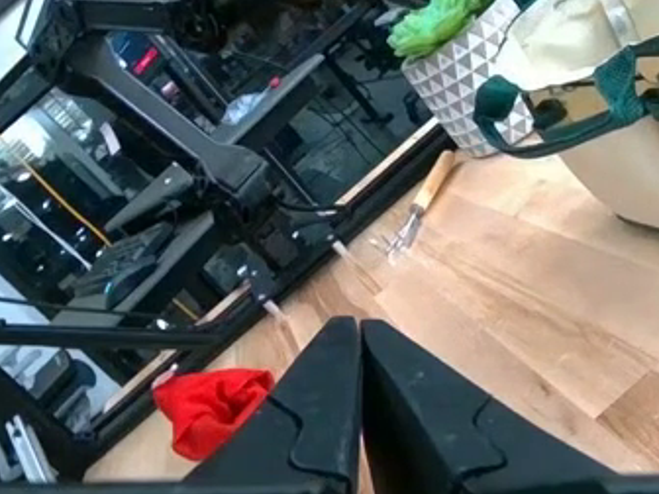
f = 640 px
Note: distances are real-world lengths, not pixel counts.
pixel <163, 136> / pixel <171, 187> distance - 0.64 metres
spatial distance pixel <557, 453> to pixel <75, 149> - 3.82 metres
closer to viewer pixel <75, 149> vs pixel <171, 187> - pixel <171, 187>
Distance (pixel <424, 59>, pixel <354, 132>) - 2.68 metres
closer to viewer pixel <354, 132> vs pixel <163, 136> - pixel <163, 136>
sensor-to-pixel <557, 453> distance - 0.06 metres
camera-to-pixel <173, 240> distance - 1.25 metres
